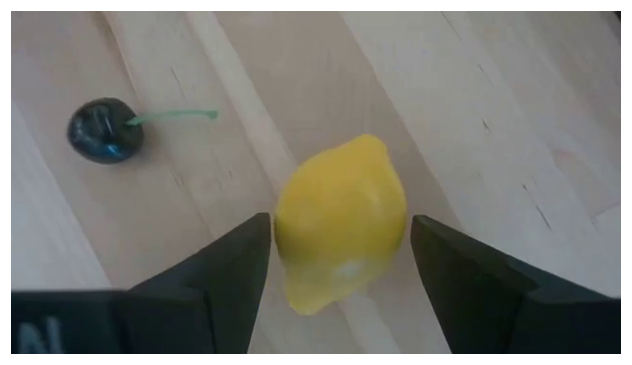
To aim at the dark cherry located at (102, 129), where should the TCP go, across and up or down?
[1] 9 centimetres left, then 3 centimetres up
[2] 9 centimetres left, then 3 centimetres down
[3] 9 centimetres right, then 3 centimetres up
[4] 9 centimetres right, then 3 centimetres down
1
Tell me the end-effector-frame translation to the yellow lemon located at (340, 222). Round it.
0 centimetres left, then 1 centimetre up, then 1 centimetre back
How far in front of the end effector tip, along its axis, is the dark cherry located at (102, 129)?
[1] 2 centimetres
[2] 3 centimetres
1
